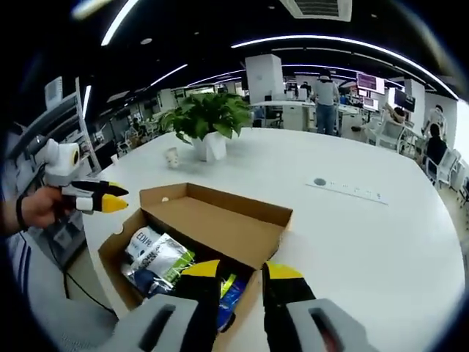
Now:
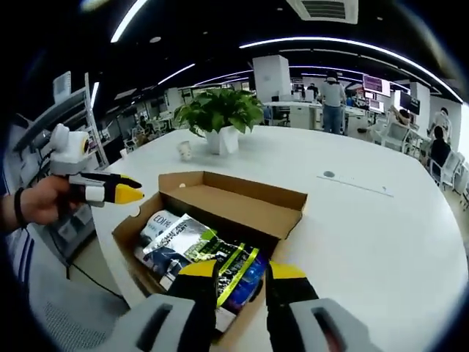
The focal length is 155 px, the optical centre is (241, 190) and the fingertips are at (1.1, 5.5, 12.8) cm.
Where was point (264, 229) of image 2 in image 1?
[241, 256]
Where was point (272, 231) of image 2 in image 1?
[248, 259]
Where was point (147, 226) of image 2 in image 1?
[131, 244]
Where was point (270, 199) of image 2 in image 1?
[254, 215]
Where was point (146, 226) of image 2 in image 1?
[129, 243]
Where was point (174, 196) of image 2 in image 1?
[154, 214]
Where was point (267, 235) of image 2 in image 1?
[243, 263]
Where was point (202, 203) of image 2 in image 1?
[183, 221]
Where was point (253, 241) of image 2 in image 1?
[231, 266]
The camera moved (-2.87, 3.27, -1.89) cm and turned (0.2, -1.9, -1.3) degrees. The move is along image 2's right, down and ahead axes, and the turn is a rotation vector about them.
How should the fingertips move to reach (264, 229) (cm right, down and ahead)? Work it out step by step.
Same point in image 1: (241, 256)
Lens distortion: too large to triangulate
Depth ≈ 20.8 cm
Right of the camera ≈ 3.2 cm
Down from the camera ≈ 5.4 cm
From the fingertips = (right, down, depth) − fingertips = (3.2, 5.4, 20.8) − (1.1, 5.5, 12.8) = (2.1, -0.1, 8.0) cm
Between the fingers? no
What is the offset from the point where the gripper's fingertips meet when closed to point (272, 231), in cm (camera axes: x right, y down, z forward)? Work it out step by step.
Same point in image 1: (248, 259)
Lens distortion: too large to triangulate
Depth ≈ 20.4 cm
Right of the camera ≈ 4.2 cm
Down from the camera ≈ 5.7 cm
From the fingertips = (right, down, depth) − fingertips = (4.2, 5.7, 20.4) − (1.1, 5.5, 12.8) = (3.1, 0.2, 7.6) cm
Between the fingers? no
